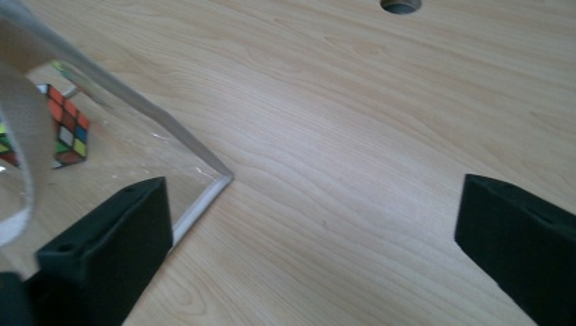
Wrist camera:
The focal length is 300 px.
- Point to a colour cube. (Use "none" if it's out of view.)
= (64, 133)
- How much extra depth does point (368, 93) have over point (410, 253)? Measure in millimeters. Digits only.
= 80
